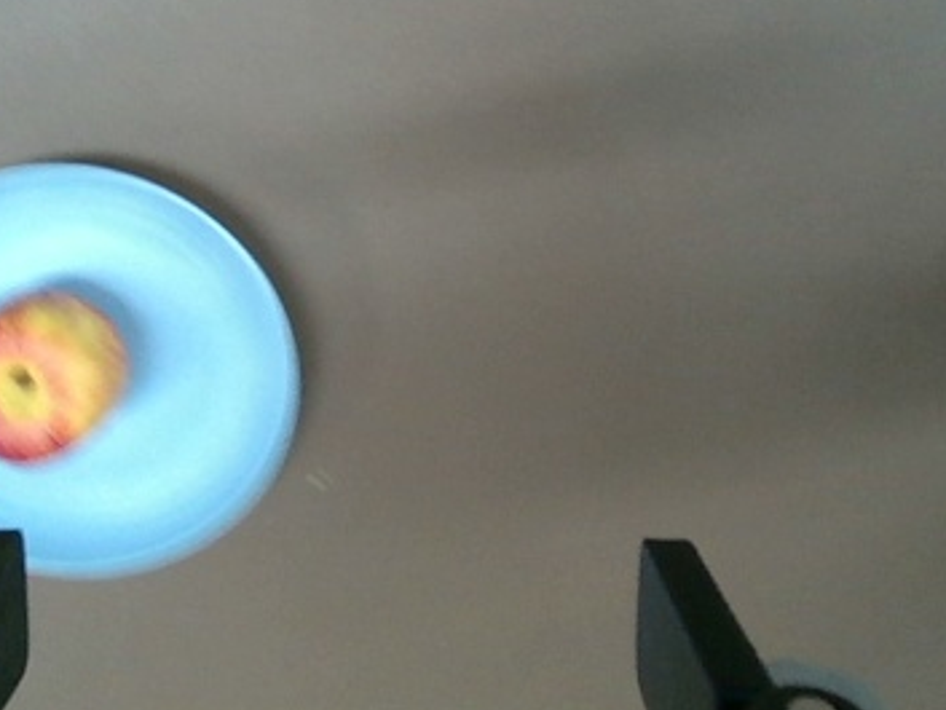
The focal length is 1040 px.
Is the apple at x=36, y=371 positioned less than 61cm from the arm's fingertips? Yes
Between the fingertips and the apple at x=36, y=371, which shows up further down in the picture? The fingertips
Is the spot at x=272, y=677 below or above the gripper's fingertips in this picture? Below
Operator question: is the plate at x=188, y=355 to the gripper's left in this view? Yes
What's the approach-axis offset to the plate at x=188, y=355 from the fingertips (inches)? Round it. 13
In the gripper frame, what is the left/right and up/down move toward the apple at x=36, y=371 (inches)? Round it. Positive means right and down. [-6, 1]
